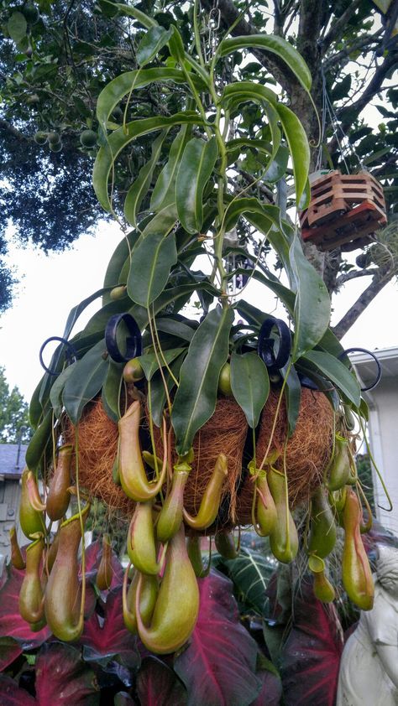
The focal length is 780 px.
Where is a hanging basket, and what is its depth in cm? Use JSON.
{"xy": [297, 451], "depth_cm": 106.3}
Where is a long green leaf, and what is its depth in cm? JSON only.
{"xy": [200, 376], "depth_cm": 101.6}
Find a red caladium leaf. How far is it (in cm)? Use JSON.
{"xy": [109, 632], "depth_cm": 149.0}
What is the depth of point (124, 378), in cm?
102.1
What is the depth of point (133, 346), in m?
1.048
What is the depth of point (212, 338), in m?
1.057
